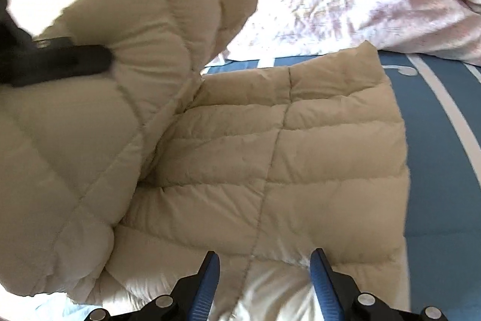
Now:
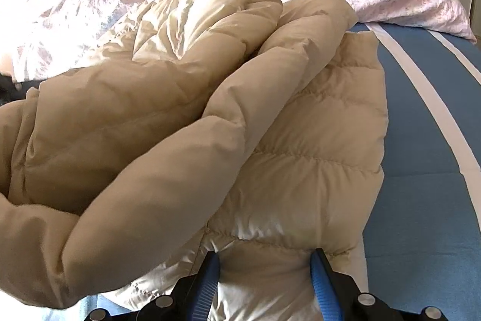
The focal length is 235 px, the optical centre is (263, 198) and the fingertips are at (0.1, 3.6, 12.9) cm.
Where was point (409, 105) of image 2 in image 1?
[445, 144]
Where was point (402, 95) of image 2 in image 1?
[439, 132]
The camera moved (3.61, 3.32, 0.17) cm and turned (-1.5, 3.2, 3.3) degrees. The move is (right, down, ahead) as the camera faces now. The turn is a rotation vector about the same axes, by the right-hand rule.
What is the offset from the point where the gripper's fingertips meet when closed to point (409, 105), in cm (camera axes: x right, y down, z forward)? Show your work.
Match in image 1: (445, 144)
Lens distortion: too large to triangulate
Depth ≈ 19.3 cm
Right of the camera ≈ 14.9 cm
Down from the camera ≈ -9.5 cm
Offset = (right, down, depth) − fingertips = (14.9, -9.5, 19.3) − (0.1, 3.6, 12.9) = (14.8, -13.1, 6.4) cm
Would the fingertips close on that exact spot? no
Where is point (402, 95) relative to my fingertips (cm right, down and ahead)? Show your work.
Match in image 1: (439, 132)
Lens distortion: too large to triangulate
Depth ≈ 20.2 cm
Right of the camera ≈ 15.0 cm
Down from the camera ≈ -11.1 cm
Offset = (right, down, depth) − fingertips = (15.0, -11.1, 20.2) − (0.1, 3.6, 12.9) = (14.9, -14.7, 7.3) cm
Would the fingertips close on that exact spot? no
